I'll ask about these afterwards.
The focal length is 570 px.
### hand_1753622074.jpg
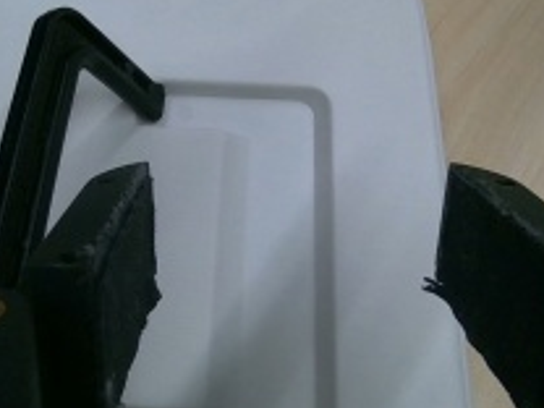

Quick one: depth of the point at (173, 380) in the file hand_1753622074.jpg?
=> 5.7 inches from the camera.
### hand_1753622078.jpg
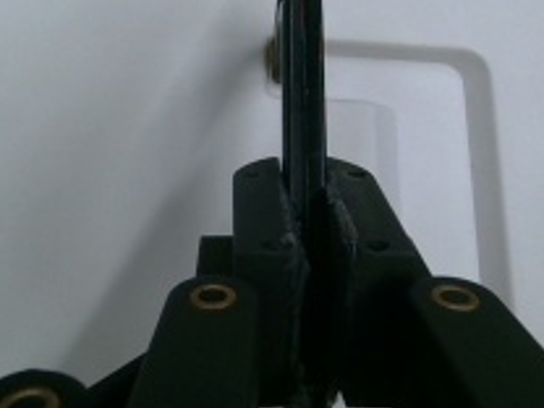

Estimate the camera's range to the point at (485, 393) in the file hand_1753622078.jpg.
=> It's about 2.3 inches away.
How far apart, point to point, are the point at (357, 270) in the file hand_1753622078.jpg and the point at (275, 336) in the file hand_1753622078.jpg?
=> About 0.5 inches.
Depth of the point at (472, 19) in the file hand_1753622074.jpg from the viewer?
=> Approximately 8.8 inches.
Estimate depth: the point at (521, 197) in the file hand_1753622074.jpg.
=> I'd estimate 3.5 inches.
